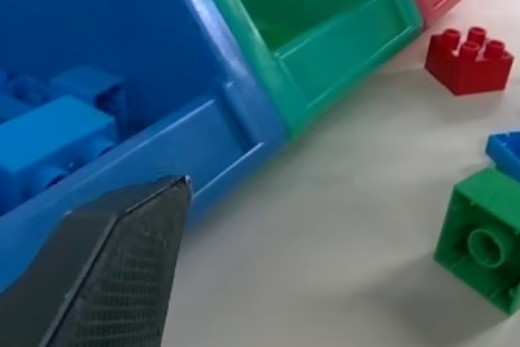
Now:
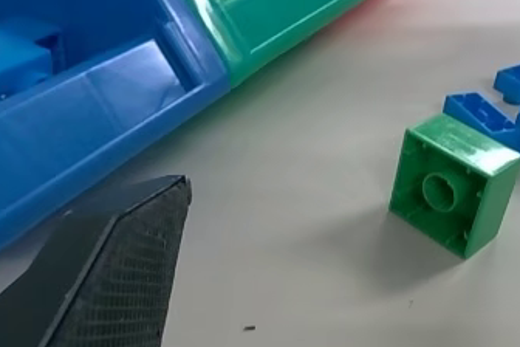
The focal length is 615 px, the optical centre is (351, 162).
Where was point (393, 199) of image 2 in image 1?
[438, 249]
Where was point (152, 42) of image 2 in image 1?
[212, 102]
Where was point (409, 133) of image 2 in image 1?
[457, 191]
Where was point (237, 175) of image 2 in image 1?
[288, 221]
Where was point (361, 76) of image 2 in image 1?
[407, 110]
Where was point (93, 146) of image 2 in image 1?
hidden
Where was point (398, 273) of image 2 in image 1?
[444, 330]
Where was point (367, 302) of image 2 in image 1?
out of view
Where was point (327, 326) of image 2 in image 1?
out of view
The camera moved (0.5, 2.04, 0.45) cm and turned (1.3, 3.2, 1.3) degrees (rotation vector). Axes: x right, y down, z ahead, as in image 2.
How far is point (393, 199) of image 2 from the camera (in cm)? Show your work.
Match in image 1: (438, 249)
Lens distortion: small
Corrected for the turn = (438, 249) rotated by (-1.3, -3.2, -1.3) degrees = (406, 261)
Shift in y = 261 - 199 = 62 px
Pixels from centre = 261 - 162 = 99 px
Depth = (focal length * move down - pixels from centre * move ahead) / shift = (615 * 2.04 - 99 * 0.45) / 62 = (1254.6 - 44.55) / 62 = 1210.05 / 62 = 19.5 cm
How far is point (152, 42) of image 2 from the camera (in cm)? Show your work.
Match in image 1: (212, 102)
Lens distortion: small
Corrected for the turn = (212, 102) rotated by (-1.3, -3.2, -1.3) degrees = (175, 119)
Shift in y = 119 - 42 = 77 px
Pixels from centre = 119 - 162 = -43 px
Depth = (focal length * move down - pixels from centre * move ahead) / shift = (615 * 2.04 - (-43) * 0.45) / 77 = (1254.6 - (-19.35)) / 77 = 1273.95 / 77 = 16.5 cm
